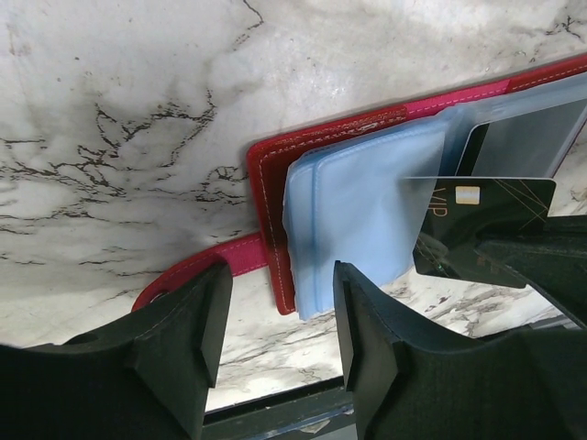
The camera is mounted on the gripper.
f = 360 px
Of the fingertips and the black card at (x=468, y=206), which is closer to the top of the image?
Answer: The black card at (x=468, y=206)
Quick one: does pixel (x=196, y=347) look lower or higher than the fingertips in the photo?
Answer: Lower
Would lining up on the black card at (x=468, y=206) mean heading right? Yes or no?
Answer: Yes
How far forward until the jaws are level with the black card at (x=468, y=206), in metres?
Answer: 0.021
